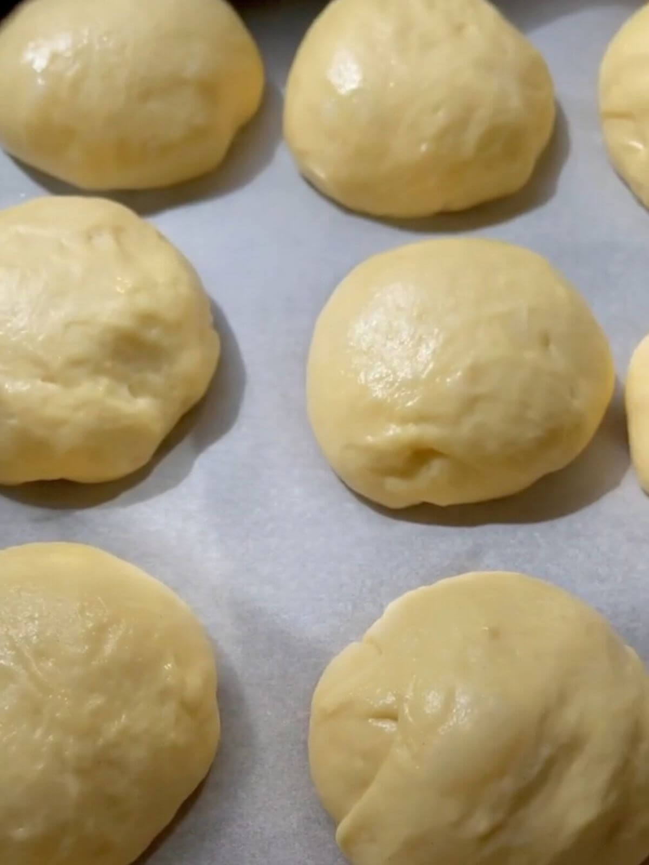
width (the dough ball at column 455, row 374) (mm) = 74
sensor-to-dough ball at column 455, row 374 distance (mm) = 343
